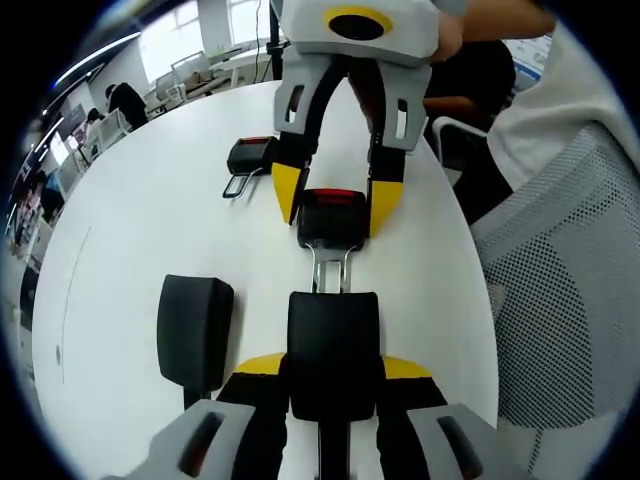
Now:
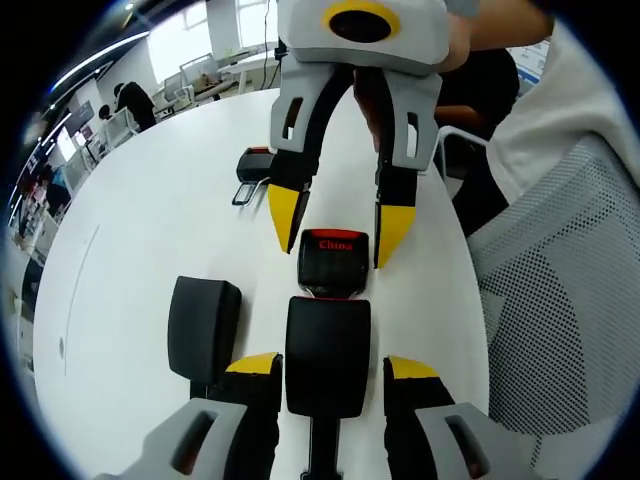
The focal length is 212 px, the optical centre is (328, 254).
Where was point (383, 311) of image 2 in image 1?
[387, 305]
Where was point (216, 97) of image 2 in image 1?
[208, 93]
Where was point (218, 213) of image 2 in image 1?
[208, 208]
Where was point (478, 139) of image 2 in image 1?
[476, 130]
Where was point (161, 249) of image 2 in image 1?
[151, 247]
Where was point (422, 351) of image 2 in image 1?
[430, 347]
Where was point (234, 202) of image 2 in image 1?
[225, 195]
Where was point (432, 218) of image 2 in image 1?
[434, 206]
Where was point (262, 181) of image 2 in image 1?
[254, 172]
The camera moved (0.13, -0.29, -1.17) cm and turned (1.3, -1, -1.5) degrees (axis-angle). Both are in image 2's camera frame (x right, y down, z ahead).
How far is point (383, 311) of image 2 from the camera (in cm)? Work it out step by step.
Same point in image 1: (387, 305)
Lens distortion: small
Without the rotation = (387, 305) rotated by (-1.3, 1, 1.5) degrees = (390, 312)
Parallax in x = 390 − 383 = 7 px, too small to triangulate
Depth by eye ≈ 14.6 cm
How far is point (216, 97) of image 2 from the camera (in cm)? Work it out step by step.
Same point in image 1: (208, 93)
Lens distortion: too large to triangulate
Depth by eye ≈ 155.4 cm
